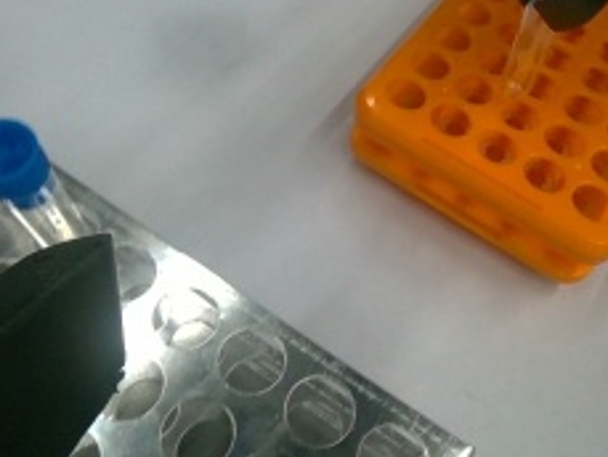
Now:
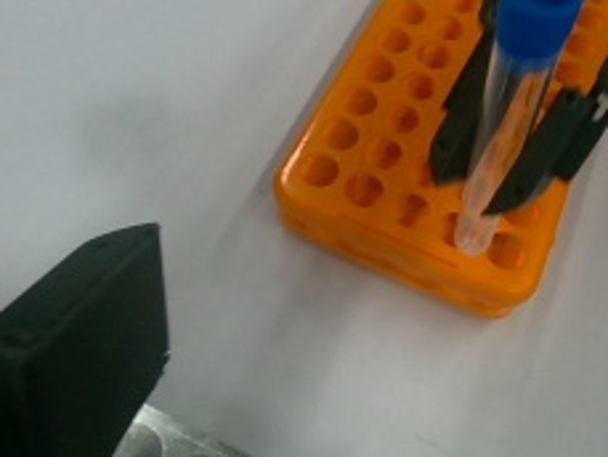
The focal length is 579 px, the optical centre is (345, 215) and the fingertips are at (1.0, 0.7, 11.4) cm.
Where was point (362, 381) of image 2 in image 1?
[416, 324]
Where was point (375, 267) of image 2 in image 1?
[446, 209]
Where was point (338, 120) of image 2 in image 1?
[430, 53]
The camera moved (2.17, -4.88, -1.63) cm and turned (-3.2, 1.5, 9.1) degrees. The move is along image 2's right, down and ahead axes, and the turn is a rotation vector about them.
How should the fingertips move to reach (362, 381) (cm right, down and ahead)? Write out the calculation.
Match in image 1: (416, 324)
Lens distortion: small
Corrected for the turn = (416, 324) rotated by (3.2, -1.5, -9.1) degrees = (414, 279)
Parallax in y = 279 - 381 = -102 px
Pixels from centre = 279 - 215 = 64 px
Depth = (focal length * move down - pixels from centre * move ahead) / parallax = (579 * (-4.88) - 64 * (-1.63)) / (-102) = (-2825.52 - (-104.32)) / (-102) = -2721.2 / (-102) = 26.7 cm
Right of the camera = (x - centre x) * depth / focal length = (362 - 345) * 26.7 / 579 = 0.8 cm
Down from the camera = (y - centre y) * depth / focal length = (381 - 215) * 26.7 / 579 = 7.7 cm
From the fingertips = (right, down, depth) - fingertips = (0.8, 7.7, 26.7) - (1.0, 0.7, 11.4) = (-0.2, 7.0, 15.3) cm
Between the fingers? no
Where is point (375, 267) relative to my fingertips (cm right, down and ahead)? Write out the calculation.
Match in image 1: (446, 209)
Lens distortion: small
Corrected for the turn = (446, 209) rotated by (3.2, -1.5, -9.1) degrees = (426, 162)
Parallax in y = 162 - 267 = -105 px
Pixels from centre = 162 - 215 = -53 px
Depth = (focal length * move down - pixels from centre * move ahead) / parallax = (579 * (-4.88) - (-53) * (-1.63)) / (-105) = (-2825.52 - 86.39) / (-105) = -2911.91 / (-105) = 27.7 cm
Right of the camera = (x - centre x) * depth / focal length = (375 - 345) * 27.7 / 579 = 1.4 cm
Down from the camera = (y - centre y) * depth / focal length = (267 - 215) * 27.7 / 579 = 2.5 cm
From the fingertips = (right, down, depth) - fingertips = (1.4, 2.5, 27.7) - (1.0, 0.7, 11.4) = (0.4, 1.8, 16.3) cm
Between the fingers? no
